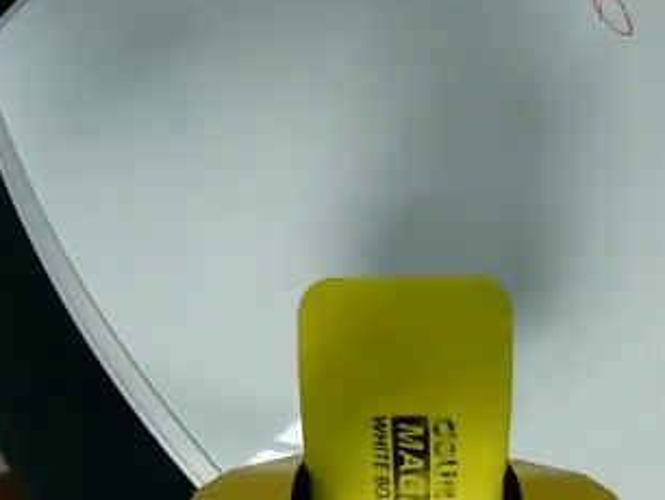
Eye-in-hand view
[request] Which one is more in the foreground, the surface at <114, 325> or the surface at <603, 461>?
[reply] surface at <603, 461>
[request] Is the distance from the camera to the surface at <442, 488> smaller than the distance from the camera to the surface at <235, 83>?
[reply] yes
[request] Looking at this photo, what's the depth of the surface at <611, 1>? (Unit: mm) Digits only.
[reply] 214
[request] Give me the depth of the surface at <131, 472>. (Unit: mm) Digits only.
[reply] 211
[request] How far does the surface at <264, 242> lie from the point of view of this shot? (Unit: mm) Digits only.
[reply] 216
